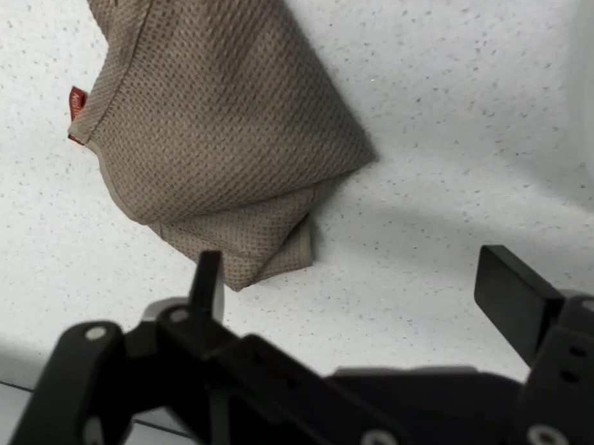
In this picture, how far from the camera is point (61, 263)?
408 millimetres
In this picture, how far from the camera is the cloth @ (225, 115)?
287 millimetres
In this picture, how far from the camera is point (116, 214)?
370 millimetres
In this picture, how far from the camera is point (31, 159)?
353 millimetres
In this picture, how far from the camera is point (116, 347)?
102 millimetres
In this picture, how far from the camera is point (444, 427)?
82 millimetres
